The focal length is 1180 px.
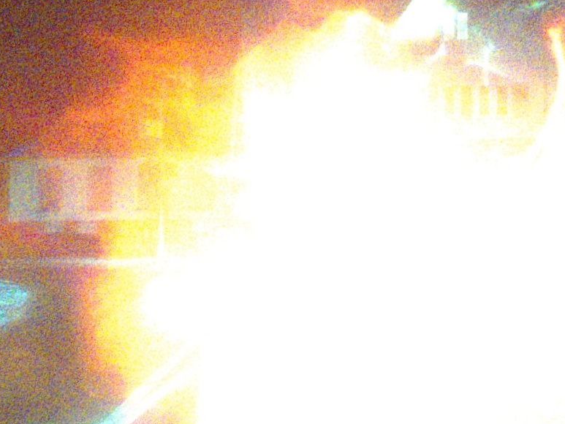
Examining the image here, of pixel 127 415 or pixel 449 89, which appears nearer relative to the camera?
pixel 127 415

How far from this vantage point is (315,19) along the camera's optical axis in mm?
51162

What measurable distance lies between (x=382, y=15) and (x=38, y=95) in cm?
2647

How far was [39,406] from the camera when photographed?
951cm

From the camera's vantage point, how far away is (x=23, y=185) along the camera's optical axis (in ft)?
174

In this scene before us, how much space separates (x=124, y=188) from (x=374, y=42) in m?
12.3

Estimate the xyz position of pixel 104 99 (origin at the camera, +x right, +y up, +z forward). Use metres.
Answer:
(-10.33, 6.24, 70.18)

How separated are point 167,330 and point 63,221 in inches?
1498

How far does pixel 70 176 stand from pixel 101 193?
154 cm

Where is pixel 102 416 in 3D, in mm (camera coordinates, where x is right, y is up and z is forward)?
(-1283, -1397, 8594)

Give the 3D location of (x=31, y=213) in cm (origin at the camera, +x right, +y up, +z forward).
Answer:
(-1094, -6, 5277)

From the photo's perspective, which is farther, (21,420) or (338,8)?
(338,8)

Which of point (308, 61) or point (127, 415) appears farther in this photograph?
point (308, 61)

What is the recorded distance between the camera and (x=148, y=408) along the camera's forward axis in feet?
30.2

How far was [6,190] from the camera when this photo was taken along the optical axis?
64.3m

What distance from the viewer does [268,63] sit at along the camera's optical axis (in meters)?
51.7

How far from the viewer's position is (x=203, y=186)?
51.1 metres

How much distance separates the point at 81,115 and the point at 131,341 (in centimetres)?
5594

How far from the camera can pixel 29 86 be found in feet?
230

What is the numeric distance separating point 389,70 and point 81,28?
27.3 metres

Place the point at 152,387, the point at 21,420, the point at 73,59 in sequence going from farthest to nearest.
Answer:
the point at 73,59
the point at 152,387
the point at 21,420

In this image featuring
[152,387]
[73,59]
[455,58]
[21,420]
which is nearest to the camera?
[21,420]

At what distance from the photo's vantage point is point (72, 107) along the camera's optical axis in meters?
69.1
